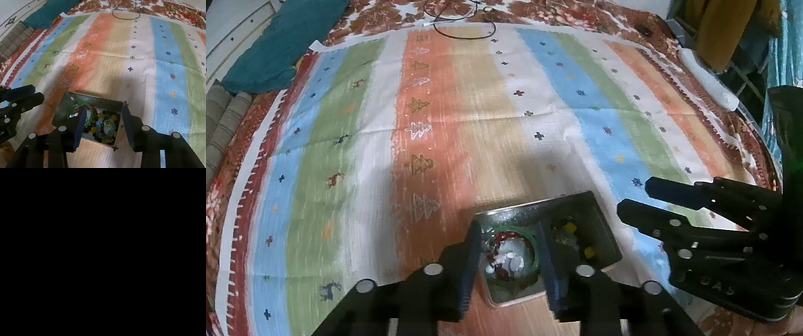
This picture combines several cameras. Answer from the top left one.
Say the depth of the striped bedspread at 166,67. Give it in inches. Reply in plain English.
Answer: The striped bedspread at 166,67 appears at a camera distance of 12.0 inches.
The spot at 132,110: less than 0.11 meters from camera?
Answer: Nope
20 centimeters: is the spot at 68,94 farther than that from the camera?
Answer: Yep
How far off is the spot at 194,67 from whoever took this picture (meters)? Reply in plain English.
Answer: The depth of the spot at 194,67 is 0.288 meters.
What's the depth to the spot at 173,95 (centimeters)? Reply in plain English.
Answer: Looking through the camera, the spot at 173,95 is about 25.4 centimeters away.
